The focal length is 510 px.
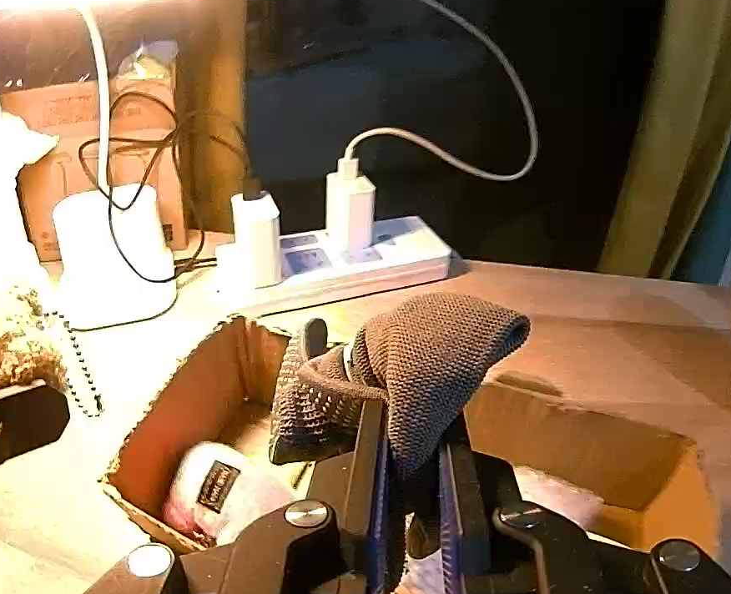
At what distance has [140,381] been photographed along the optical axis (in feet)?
1.08

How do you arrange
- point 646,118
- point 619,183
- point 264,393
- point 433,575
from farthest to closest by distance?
1. point 619,183
2. point 646,118
3. point 264,393
4. point 433,575

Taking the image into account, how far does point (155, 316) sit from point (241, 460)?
19.0 centimetres

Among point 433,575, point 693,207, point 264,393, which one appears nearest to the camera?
point 433,575

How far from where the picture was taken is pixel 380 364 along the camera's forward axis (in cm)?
12.2

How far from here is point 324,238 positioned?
44.0 cm

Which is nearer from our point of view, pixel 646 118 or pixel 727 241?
pixel 646 118

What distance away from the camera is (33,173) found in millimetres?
374

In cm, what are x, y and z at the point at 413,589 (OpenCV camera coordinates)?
(1.8, 12.8, 19.8)

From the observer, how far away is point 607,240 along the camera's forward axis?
886 millimetres

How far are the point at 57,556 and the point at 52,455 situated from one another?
2.87 inches

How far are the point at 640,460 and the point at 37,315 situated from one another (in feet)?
0.90

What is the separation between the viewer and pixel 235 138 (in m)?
0.50

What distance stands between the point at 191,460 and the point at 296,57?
58.1 centimetres

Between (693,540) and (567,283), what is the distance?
0.971 feet

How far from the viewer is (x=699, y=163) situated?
2.505ft

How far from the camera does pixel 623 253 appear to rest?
857mm

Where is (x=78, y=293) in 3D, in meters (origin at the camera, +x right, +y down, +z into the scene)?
(-0.237, -0.001, 0.376)

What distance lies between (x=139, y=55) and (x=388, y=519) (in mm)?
423

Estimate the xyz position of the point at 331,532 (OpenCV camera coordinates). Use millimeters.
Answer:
(-6, 38, 78)

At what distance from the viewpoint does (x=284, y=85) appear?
66.4 cm

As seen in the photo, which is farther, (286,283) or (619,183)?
(619,183)

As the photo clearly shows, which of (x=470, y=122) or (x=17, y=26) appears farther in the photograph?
(x=470, y=122)
